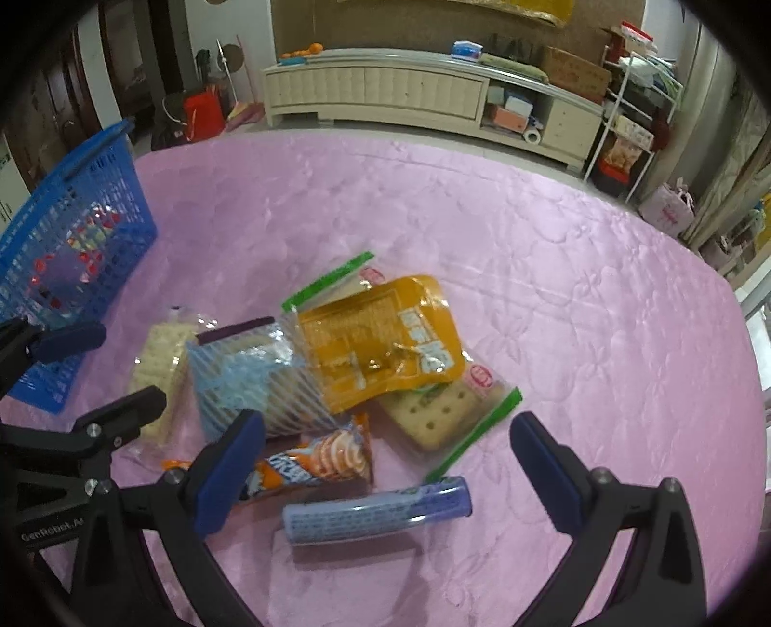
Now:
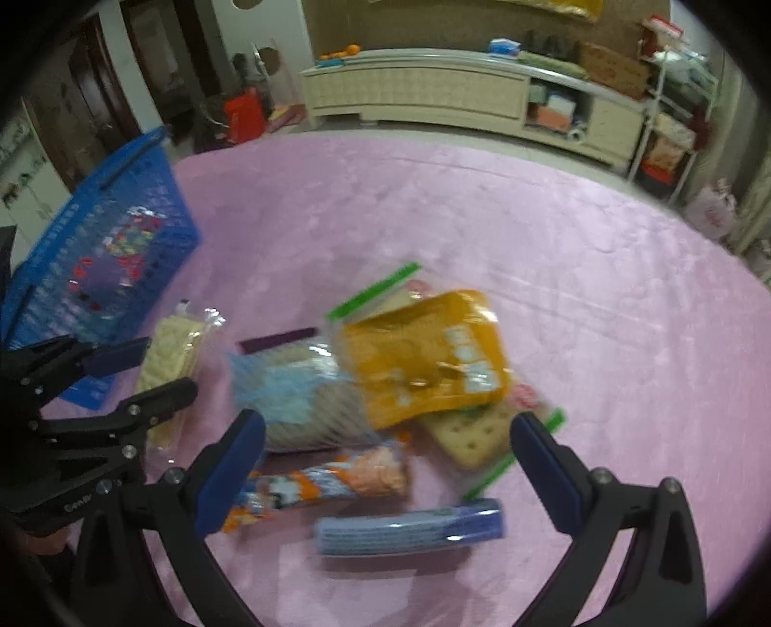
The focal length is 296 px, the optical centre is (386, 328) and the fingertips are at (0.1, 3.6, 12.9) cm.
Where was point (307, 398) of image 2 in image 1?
[265, 384]
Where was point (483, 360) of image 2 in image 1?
[437, 340]
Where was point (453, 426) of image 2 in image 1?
[411, 407]
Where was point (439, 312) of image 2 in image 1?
[392, 296]
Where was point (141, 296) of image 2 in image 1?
[99, 293]
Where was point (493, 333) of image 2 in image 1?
[446, 316]
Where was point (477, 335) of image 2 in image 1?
[430, 317]
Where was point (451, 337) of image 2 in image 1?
[404, 320]
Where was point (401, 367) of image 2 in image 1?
[356, 351]
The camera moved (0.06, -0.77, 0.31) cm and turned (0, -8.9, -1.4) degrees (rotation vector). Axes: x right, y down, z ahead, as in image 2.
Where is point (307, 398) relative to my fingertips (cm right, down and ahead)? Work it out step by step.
In image 1: (265, 384)
Lens distortion: small
Corrected for the turn = (265, 384) rotated by (0, 8.9, 1.4) degrees = (315, 379)
Shift in y = 379 - 398 = -19 px
Pixels from centre = 379 - 328 = 51 px
Depth = (focal length · move down - pixels from centre · move ahead) / shift = (296 · (-0.77) - 51 · 0.31) / (-19) = (-227.92 - 15.81) / (-19) = -243.73 / (-19) = 12.8 cm
Right of the camera ≈ -3.6 cm
Down from the camera ≈ 3.2 cm
From the fingertips = (right, down, depth) - fingertips = (-3.6, 3.2, 12.8) - (0.1, 3.6, 12.9) = (-3.7, -0.4, -0.1) cm
Between the fingers? maybe
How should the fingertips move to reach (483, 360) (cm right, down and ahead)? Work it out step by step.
In image 1: (437, 340)
Lens distortion: small
Corrected for the turn = (437, 340) rotated by (0, 8.9, 1.4) degrees = (486, 342)
Shift in y = 342 - 360 = -18 px
Pixels from centre = 342 - 328 = 14 px
Depth = (focal length · move down - pixels from centre · move ahead) / shift = (296 · (-0.77) - 14 · 0.31) / (-18) = (-227.92 - 4.34) / (-18) = -232.26 / (-18) = 12.9 cm
Right of the camera ≈ 4.4 cm
Down from the camera ≈ 1.5 cm
From the fingertips = (right, down, depth) - fingertips = (4.4, 1.5, 12.9) - (0.1, 3.6, 12.9) = (4.3, -2.1, 0.0) cm
Between the fingers? no
